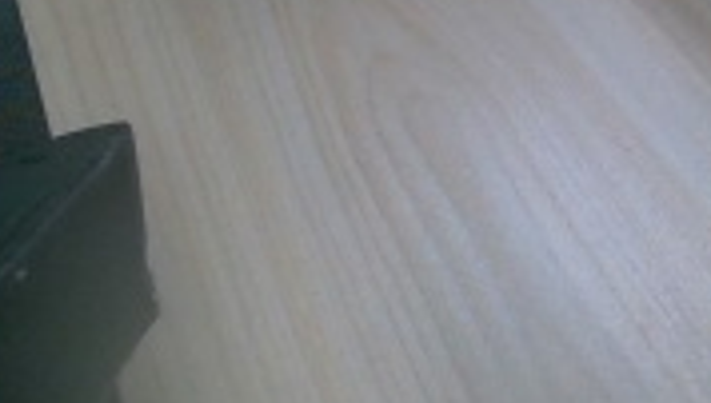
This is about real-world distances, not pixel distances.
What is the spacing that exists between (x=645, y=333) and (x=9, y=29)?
10.82 inches

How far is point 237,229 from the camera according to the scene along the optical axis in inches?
6.93

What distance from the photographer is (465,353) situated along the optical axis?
0.499 feet

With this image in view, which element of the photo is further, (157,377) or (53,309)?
(157,377)

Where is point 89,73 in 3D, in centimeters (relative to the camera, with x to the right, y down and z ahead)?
(-6.1, -3.0, 20.8)

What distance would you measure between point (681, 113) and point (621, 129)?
0.012 meters

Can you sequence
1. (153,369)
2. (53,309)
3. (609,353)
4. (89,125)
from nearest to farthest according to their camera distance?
(53,309)
(609,353)
(153,369)
(89,125)

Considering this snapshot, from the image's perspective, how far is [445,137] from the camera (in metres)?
0.175

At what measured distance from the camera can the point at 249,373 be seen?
160mm

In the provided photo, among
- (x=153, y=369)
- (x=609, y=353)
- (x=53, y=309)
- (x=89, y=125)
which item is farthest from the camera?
(x=89, y=125)

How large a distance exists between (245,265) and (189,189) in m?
0.023

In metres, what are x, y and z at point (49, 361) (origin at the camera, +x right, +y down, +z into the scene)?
(-0.026, 0.013, 0.080)

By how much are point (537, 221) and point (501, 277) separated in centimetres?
1.3

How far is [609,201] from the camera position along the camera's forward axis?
6.26 inches

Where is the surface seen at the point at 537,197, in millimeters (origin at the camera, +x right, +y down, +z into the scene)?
(35, -1, 163)

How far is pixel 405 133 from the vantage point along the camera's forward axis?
178 millimetres

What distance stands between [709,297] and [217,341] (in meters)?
0.087

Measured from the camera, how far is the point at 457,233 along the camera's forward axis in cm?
16.4

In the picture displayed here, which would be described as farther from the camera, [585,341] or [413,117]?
[413,117]

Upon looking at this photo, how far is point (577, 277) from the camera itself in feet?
0.503

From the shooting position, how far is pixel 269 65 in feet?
0.644

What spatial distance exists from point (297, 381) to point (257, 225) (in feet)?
0.110
